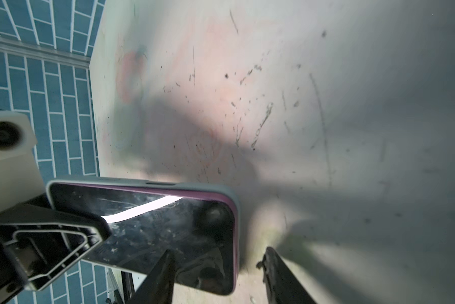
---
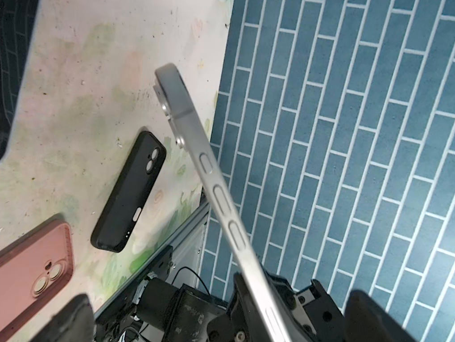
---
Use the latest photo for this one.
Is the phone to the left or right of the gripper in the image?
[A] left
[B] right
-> [A] left
